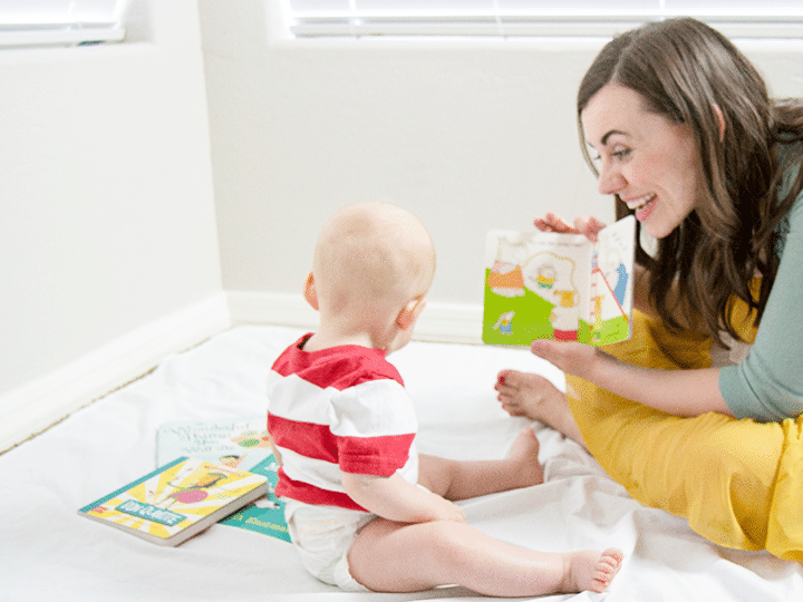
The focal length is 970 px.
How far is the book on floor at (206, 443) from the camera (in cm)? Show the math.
Opposite edges: (155, 452), (271, 445)
True span ≈ 18.3 cm
Span in the image = √((271 - 155)² + (452 - 445)²) = 116 px
Depth = focal length × true span / span in the image = 970 × 18.3 / 116 = 153.0 cm
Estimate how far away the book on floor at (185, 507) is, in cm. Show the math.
Opposite edges: (79, 513), (268, 486)
True span ≈ 26.2 cm
Span in the image = √((268 - 79)² + (513 - 486)²) = 191 px
Depth = focal length × true span / span in the image = 970 × 26.2 / 191 = 133.1 cm
